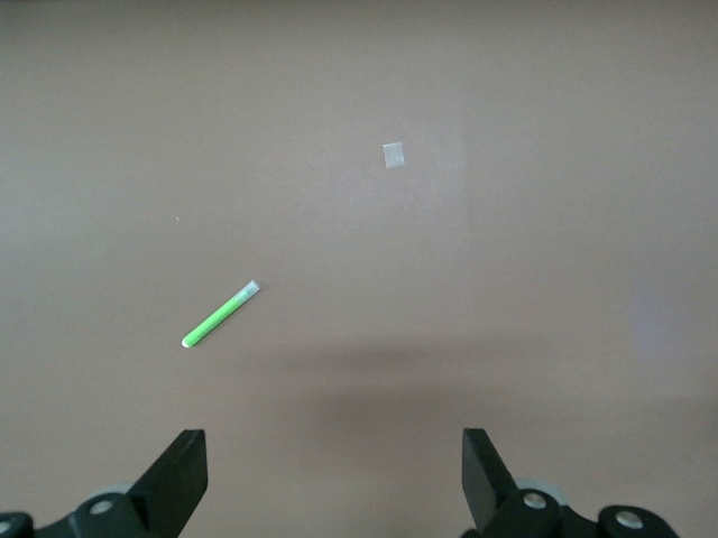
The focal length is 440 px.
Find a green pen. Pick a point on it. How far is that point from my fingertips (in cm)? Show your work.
Where the fingertips would meet: at (335, 438), depth ≈ 16.4 cm
Green pen: at (222, 313), depth ≈ 58.3 cm
Ahead = object depth - fingertip depth = 58.3 - 16.4 = 41.9 cm
Right of the fingertips ≈ -17.7 cm
Down from the fingertips ≈ -0.9 cm
Straight-line distance = sqrt(ahead^2 + right^2 + down^2) = sqrt(41.9^2 + (-17.7)^2 + (-0.9)^2) = 45.5 cm
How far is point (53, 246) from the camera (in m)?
0.602
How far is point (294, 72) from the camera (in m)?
0.563
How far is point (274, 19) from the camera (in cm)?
56.1
